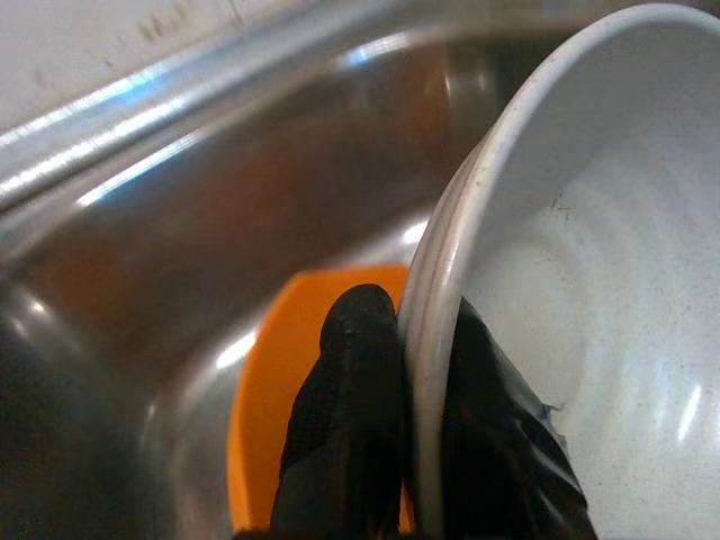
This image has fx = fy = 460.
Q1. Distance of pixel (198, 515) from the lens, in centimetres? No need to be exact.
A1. 26 cm

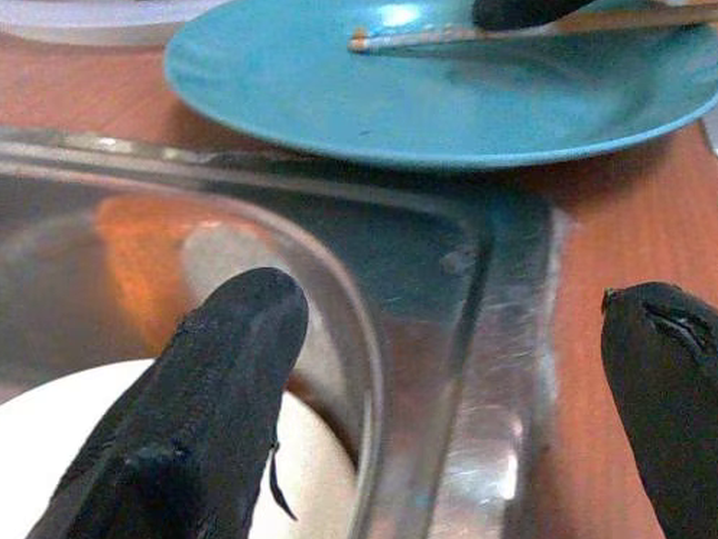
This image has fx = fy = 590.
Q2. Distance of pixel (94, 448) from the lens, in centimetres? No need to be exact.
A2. 6 cm

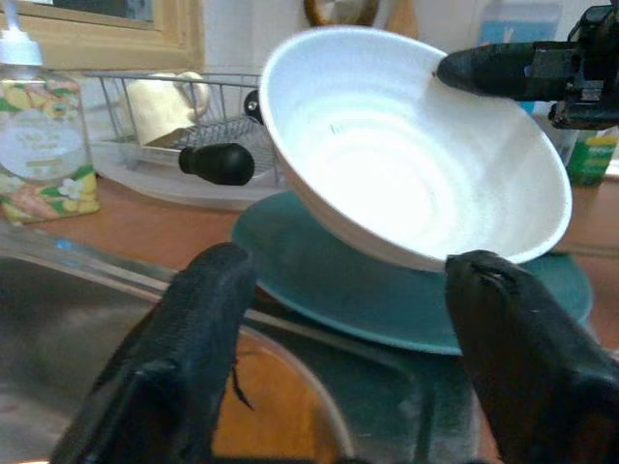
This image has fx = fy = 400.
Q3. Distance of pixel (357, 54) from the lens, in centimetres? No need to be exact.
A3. 24 cm

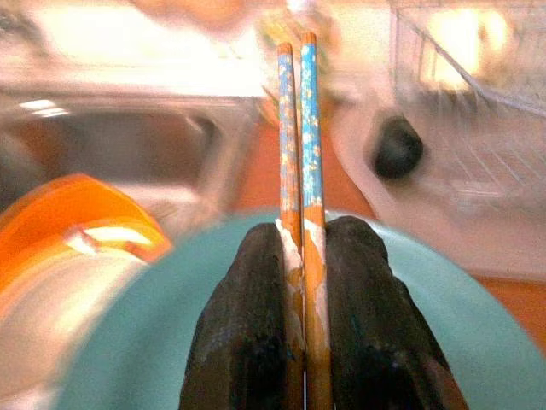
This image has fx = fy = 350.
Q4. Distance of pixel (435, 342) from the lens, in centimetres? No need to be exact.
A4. 6 cm

